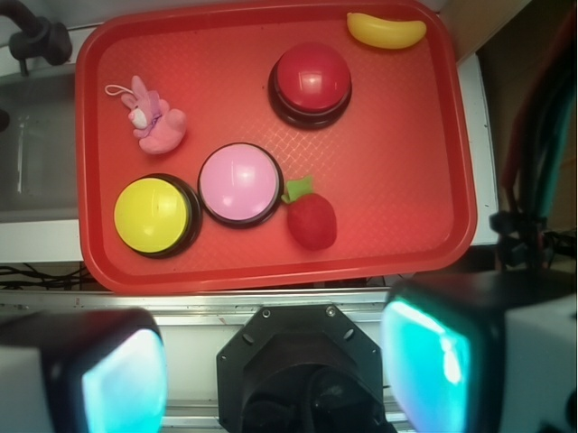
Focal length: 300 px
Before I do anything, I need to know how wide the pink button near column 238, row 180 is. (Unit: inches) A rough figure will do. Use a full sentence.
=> To fit around the pink button near column 238, row 180, the fingers should spread 3in.
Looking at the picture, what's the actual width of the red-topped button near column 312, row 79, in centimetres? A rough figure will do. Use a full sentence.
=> To fit around the red-topped button near column 312, row 79, the fingers should spread 8cm.
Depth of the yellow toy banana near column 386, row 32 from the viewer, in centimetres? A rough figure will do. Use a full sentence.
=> Relative to the camera, the yellow toy banana near column 386, row 32 sits at a depth of 31cm.
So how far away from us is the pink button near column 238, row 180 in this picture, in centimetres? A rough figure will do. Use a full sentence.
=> The depth of the pink button near column 238, row 180 is 28cm.
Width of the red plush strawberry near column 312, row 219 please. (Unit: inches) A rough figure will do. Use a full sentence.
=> From the image, the width of the red plush strawberry near column 312, row 219 is estimated at 2in.
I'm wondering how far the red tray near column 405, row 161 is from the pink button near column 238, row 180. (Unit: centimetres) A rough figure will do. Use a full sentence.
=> Measured point to point, the pink button near column 238, row 180 and the red tray near column 405, row 161 are 18cm apart.
